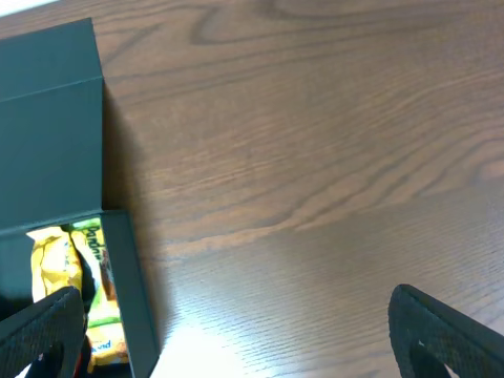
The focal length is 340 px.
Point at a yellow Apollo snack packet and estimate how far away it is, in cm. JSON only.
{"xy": [56, 263], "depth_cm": 37.0}
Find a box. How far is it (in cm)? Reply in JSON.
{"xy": [14, 183], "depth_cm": 35.5}
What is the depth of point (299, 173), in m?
0.406
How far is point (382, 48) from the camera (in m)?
0.408
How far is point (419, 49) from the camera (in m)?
0.407
